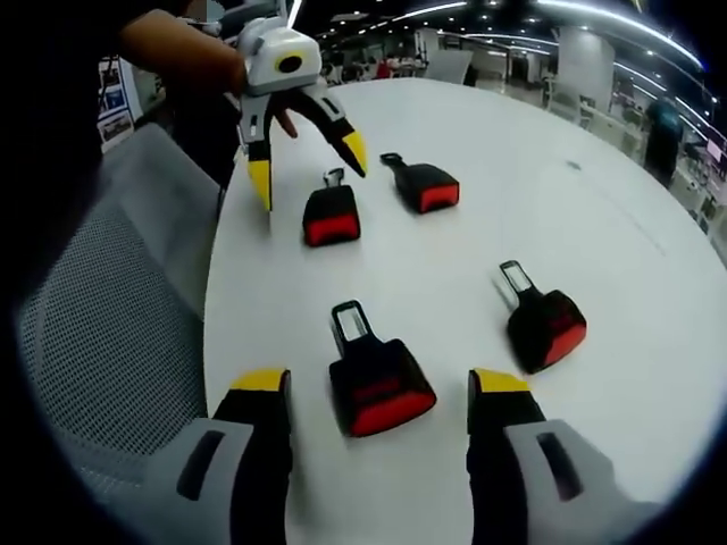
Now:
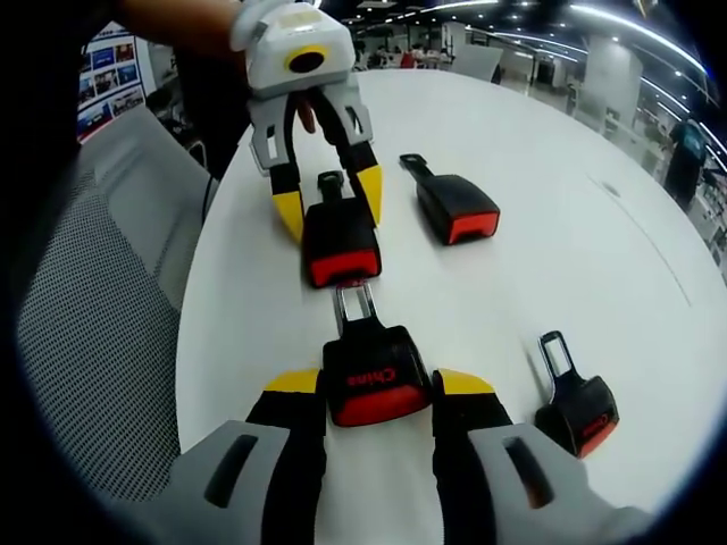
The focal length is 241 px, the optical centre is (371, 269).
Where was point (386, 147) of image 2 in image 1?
[368, 149]
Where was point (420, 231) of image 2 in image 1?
[399, 206]
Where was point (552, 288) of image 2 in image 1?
[510, 237]
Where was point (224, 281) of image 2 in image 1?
[246, 258]
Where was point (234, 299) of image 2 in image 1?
[257, 269]
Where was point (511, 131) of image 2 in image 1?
[478, 125]
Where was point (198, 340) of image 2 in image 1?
[227, 304]
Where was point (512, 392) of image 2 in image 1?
[484, 309]
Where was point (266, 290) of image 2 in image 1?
[283, 259]
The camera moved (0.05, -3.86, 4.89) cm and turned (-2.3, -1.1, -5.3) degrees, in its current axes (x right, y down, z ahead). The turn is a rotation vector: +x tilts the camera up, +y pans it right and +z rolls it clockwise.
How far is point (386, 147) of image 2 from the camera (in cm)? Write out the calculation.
Same point in image 1: (368, 149)
Lens distortion: too large to triangulate
Depth ≈ 27.3 cm
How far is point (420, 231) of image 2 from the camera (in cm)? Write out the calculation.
Same point in image 1: (399, 206)
Lens distortion: small
With the camera's turn undone = (399, 206) rotated by (2.3, 1.1, 5.3) degrees = (410, 199)
Parallax in y = 199 - 231 = -32 px
Pixels from centre = 199 - 269 = -70 px
Depth = (focal length * move down - pixels from centre * move ahead) / parallax = (241 * (-3.86) - (-70) * 4.89) / (-32) = (-930.26 - (-342.3)) / (-32) = -587.96 / (-32) = 18.4 cm
